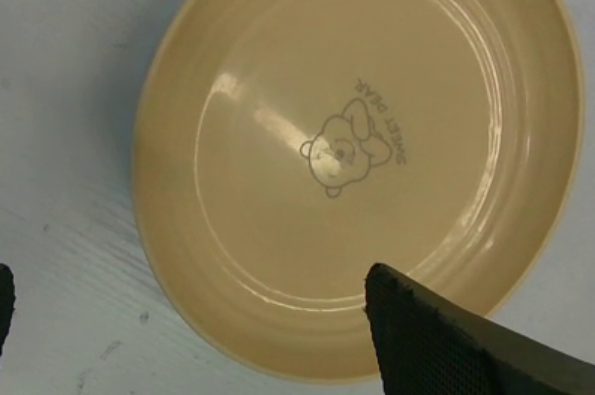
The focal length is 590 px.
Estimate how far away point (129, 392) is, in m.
0.279
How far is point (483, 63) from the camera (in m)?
0.254
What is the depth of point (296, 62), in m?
0.235
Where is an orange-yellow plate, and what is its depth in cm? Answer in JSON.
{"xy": [363, 90], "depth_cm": 24.6}
